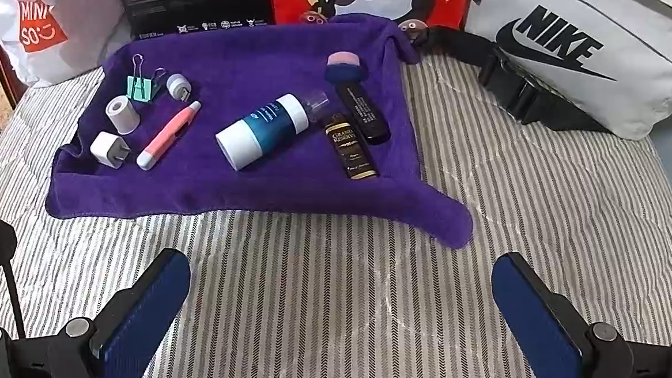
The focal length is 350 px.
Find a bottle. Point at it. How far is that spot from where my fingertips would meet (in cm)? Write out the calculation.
Where the fingertips would meet: pixel (344, 247), depth ≈ 12.9 cm
Bottle: pixel (278, 121), depth ≈ 29.1 cm
Ahead = object depth - fingertip depth = 29.1 - 12.9 = 16.2 cm
Right of the fingertips ≈ -5.4 cm
Down from the fingertips ≈ -6.0 cm
Total distance = √(ahead² + right² + down²) = √(16.2² + (-5.4)² + (-6.0)²) = 18.1 cm
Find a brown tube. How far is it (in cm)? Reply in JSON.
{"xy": [339, 129], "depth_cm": 31.1}
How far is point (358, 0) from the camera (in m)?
0.371
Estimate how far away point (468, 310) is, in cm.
22.4
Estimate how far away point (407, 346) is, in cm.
21.2
